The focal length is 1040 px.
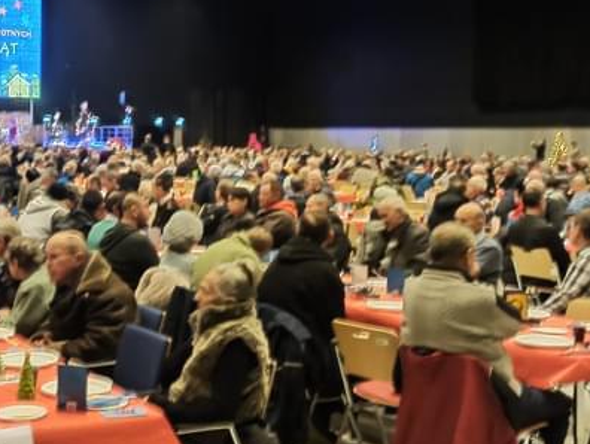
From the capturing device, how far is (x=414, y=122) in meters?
25.8

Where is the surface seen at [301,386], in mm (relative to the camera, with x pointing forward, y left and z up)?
(4752, -23, -738)

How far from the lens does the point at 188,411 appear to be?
11.8 ft

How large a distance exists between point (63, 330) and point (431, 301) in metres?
1.64

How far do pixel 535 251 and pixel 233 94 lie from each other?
75.7ft

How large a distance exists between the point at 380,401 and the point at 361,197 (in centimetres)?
677

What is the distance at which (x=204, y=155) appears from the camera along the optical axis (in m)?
20.5

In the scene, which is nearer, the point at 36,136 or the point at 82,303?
the point at 82,303

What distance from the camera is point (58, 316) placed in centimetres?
460

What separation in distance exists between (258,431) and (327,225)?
1.49m

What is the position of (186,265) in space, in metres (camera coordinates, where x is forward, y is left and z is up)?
(5.79, 0.61, -0.24)

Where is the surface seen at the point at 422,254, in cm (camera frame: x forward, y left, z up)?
(677, -80, -20)

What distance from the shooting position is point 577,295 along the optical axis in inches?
221

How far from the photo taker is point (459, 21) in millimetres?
24486

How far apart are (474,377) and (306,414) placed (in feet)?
3.70

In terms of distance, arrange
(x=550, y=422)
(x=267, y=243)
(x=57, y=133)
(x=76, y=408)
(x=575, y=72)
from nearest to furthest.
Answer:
1. (x=76, y=408)
2. (x=550, y=422)
3. (x=267, y=243)
4. (x=575, y=72)
5. (x=57, y=133)

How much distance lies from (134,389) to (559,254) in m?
4.16

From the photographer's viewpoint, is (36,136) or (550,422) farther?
(36,136)

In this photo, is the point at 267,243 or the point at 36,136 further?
the point at 36,136

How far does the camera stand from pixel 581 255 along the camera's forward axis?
5661 mm

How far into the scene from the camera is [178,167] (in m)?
15.2

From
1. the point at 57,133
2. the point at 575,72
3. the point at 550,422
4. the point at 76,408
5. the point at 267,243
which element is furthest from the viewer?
the point at 57,133

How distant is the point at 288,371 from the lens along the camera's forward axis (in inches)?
184
